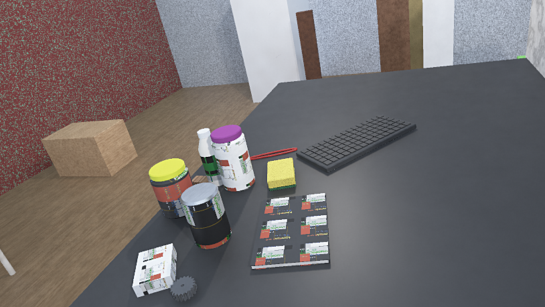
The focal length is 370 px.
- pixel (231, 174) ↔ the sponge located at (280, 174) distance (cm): 11.4
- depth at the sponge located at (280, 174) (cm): 85.6
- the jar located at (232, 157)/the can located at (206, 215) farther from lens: jar
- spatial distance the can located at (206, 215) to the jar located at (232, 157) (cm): 19.4
